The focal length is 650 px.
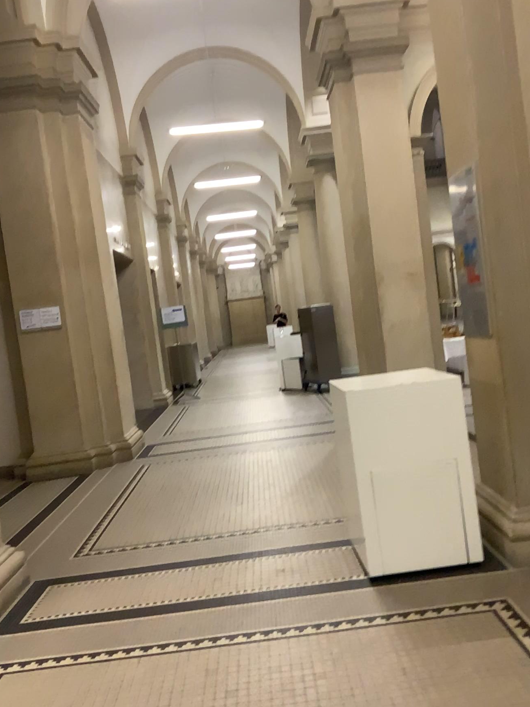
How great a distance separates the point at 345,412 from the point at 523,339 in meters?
0.97

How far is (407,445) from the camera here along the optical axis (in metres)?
3.36

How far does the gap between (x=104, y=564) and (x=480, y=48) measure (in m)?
3.62

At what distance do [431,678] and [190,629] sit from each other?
1161 millimetres

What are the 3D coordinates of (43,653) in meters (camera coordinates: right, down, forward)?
(-1.02, 1.38, 3.00)

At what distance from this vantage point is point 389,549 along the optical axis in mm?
3376

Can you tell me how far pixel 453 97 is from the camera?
11.3 feet

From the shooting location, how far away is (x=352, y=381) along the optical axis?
136 inches

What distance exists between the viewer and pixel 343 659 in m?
2.65

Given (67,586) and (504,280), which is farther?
(67,586)

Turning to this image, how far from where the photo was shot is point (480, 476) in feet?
12.1

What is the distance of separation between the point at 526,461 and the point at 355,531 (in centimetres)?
107

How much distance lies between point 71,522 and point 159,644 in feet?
7.18

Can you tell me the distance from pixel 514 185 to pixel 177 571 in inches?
110

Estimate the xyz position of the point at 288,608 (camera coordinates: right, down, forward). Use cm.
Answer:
(11, 124, 318)

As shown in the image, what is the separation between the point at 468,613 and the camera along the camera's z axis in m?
2.89

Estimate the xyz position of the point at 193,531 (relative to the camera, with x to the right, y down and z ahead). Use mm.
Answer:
(-489, 1214, 4456)

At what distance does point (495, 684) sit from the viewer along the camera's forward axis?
237 centimetres

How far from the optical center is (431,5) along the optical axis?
3.70m
